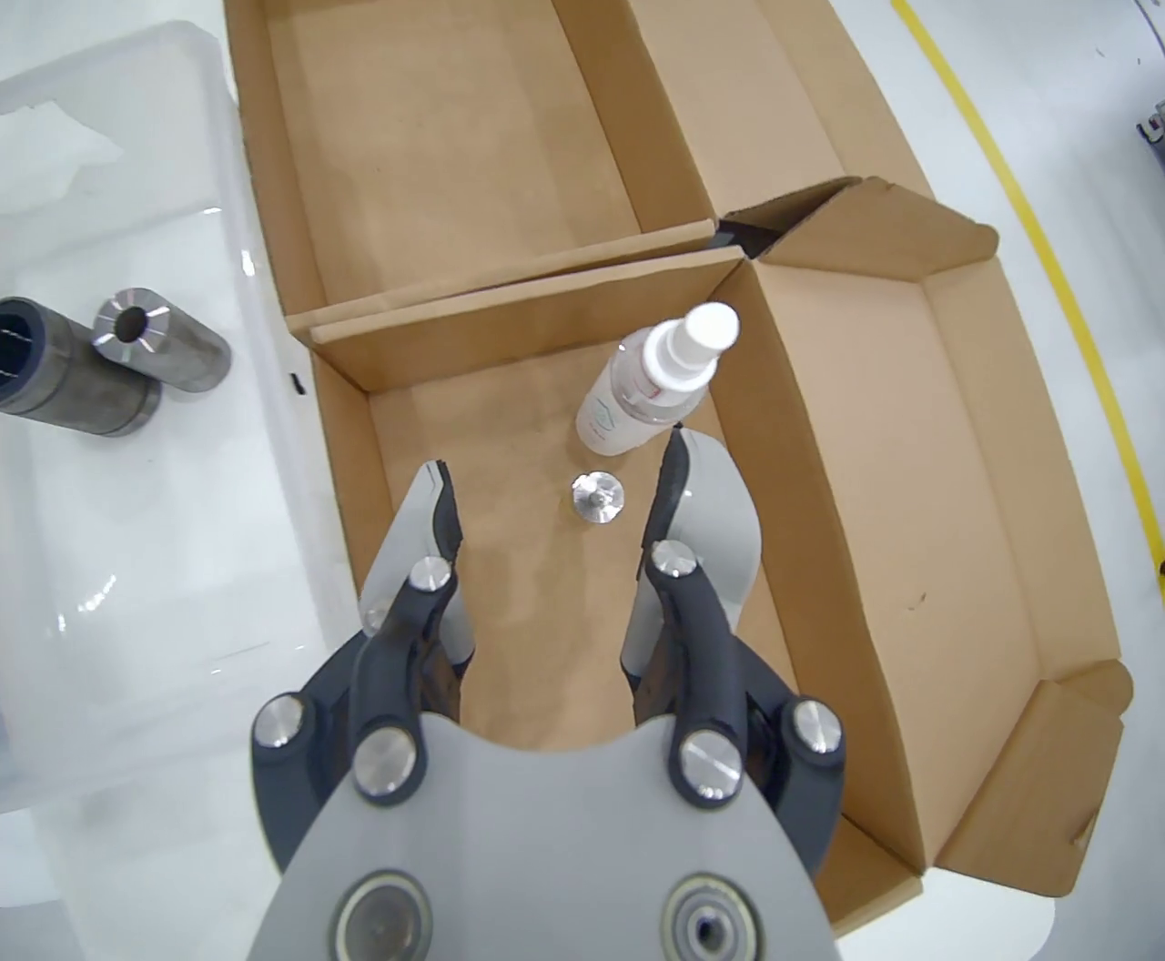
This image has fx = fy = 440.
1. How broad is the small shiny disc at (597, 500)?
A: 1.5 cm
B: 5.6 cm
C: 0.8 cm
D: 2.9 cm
D
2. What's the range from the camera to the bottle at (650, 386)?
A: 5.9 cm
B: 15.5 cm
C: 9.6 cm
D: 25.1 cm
B
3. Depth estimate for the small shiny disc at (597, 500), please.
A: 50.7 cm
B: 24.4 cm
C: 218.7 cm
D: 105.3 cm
B
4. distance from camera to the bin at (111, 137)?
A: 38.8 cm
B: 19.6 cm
B
